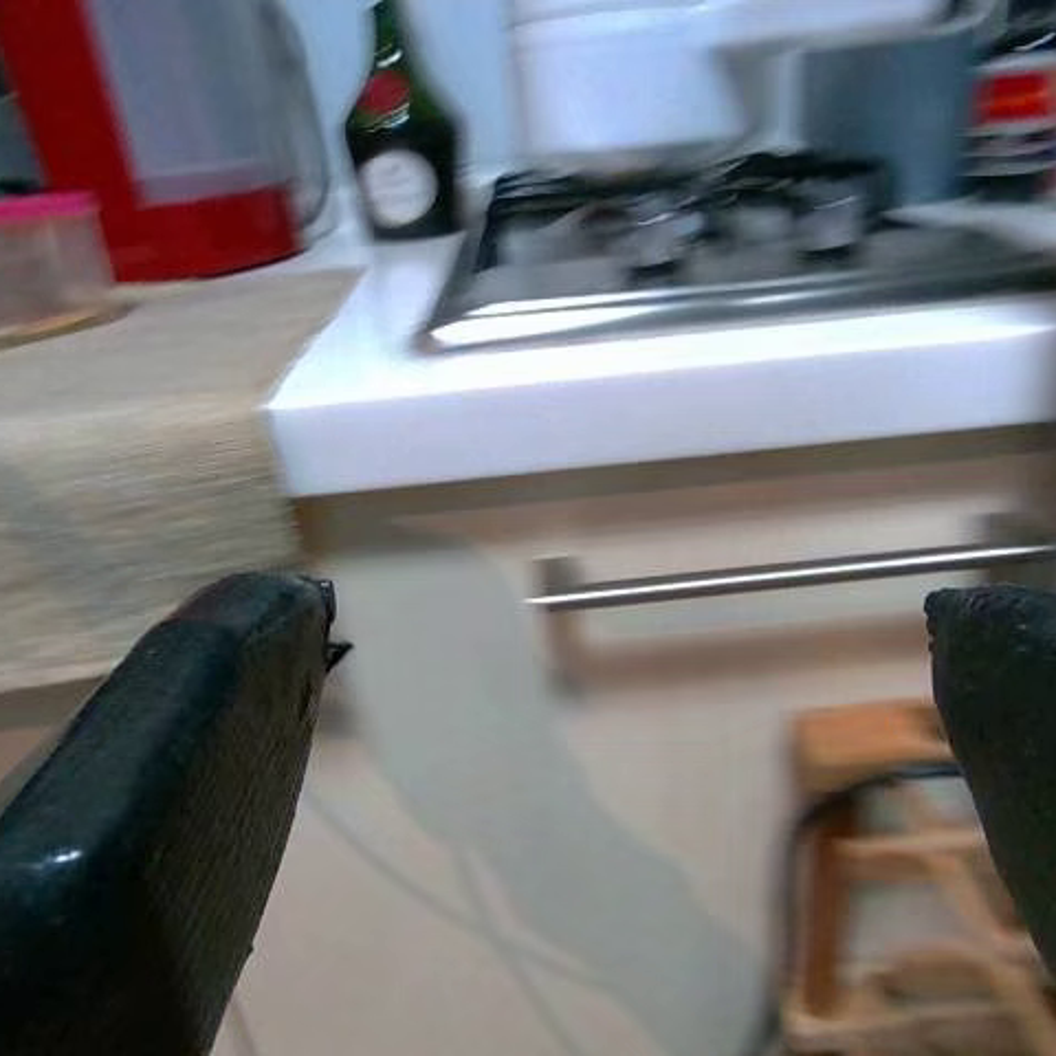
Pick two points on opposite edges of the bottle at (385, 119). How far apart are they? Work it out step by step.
Actual span ≈ 8.2 cm
Edge pixels: (348, 119), (452, 119)
Span in pixels = 452 - 348 = 104 px
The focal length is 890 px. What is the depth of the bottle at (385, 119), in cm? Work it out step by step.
Distance from the camera = focal length × actual span / span in pixels = 890 × 8.2 / 104 = 70.2 cm
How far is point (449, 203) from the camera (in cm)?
73.0
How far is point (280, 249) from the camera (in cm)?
68.5
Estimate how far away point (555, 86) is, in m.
0.584
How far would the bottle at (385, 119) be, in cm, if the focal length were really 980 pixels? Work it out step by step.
Distance from the camera = focal length × actual span / span in pixels = 980 × 8.2 / 104 = 77.3 cm
